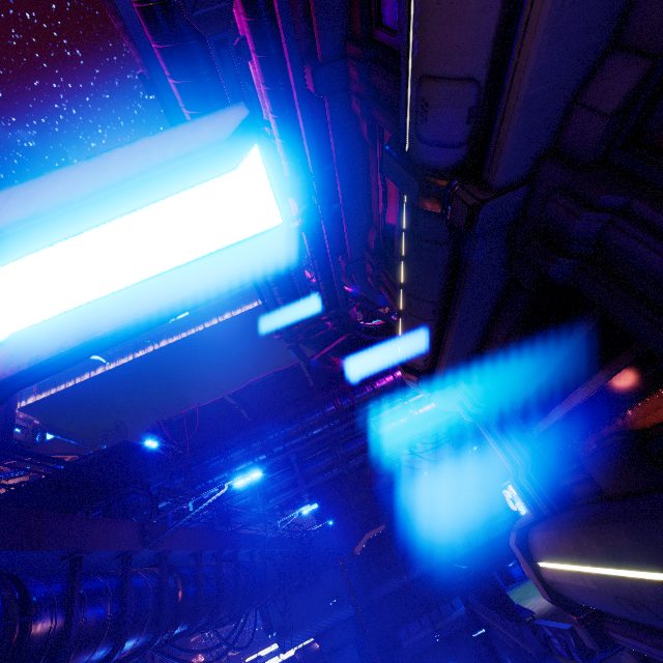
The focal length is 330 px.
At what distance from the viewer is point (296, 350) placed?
12133 millimetres

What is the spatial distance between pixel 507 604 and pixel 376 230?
16.9 meters

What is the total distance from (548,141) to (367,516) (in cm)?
2982

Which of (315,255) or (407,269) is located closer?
(407,269)

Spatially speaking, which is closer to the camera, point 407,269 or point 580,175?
point 580,175

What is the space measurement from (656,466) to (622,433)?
56cm

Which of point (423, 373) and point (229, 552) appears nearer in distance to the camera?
point (423, 373)

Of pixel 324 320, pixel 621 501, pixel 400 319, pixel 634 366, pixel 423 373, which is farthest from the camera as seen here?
pixel 324 320

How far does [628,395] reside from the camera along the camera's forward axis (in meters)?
4.09

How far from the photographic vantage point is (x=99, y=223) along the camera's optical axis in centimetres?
56

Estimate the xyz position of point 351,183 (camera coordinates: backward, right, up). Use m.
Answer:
(-8.19, 0.50, 3.65)

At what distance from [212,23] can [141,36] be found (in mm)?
1046

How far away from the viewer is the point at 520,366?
5.94m

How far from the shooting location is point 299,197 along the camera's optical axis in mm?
7664

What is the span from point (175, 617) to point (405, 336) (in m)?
9.80

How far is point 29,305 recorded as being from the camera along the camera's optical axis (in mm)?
657

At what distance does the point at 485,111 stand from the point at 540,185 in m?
0.94

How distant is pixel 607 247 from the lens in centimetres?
311

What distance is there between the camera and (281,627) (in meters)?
23.7

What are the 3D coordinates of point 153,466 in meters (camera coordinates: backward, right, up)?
(-19.86, -10.64, -8.10)

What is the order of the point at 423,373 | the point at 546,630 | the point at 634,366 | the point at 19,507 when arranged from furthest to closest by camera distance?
the point at 19,507, the point at 546,630, the point at 423,373, the point at 634,366

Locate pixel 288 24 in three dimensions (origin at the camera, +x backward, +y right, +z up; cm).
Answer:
(-524, -68, 486)

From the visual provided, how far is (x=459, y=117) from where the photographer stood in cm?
329
